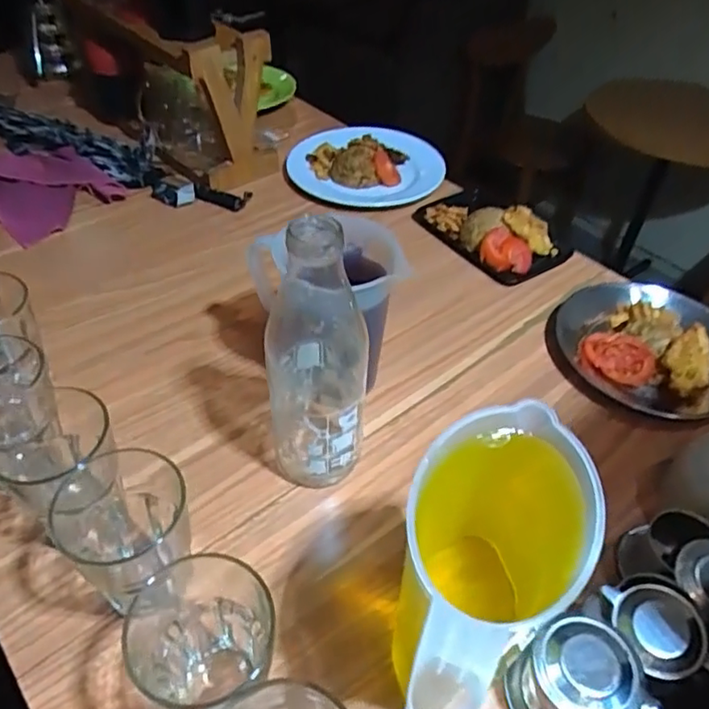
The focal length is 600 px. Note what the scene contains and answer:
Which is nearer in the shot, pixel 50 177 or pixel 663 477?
pixel 663 477

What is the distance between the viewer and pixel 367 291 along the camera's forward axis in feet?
1.755

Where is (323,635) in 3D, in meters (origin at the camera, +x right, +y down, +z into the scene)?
(-0.025, 0.225, 0.479)

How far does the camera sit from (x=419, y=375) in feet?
2.241

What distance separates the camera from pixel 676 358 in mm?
649

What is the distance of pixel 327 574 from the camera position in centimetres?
51.3

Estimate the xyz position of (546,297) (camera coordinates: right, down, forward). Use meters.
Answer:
(0.255, -0.075, 0.793)

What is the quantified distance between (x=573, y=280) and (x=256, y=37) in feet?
1.788

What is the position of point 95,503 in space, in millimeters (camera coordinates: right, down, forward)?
(-200, 115, 462)

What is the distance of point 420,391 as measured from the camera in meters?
0.668

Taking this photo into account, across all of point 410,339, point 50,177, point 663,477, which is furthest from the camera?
point 50,177

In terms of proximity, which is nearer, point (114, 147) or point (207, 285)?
point (207, 285)

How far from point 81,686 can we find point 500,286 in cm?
63.2

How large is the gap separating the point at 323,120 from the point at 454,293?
1.760 feet

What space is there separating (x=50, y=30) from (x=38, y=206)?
0.462 m

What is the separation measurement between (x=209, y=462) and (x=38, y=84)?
3.214 ft

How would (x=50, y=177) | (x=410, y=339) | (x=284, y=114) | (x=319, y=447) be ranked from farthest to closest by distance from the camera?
(x=284, y=114)
(x=50, y=177)
(x=410, y=339)
(x=319, y=447)

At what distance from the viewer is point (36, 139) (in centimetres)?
98.6

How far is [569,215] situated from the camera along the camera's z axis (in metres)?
2.634

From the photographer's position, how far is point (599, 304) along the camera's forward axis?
2.521ft

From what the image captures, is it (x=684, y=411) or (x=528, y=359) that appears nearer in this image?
(x=684, y=411)

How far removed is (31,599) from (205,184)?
0.627 m

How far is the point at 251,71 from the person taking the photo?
83.2cm
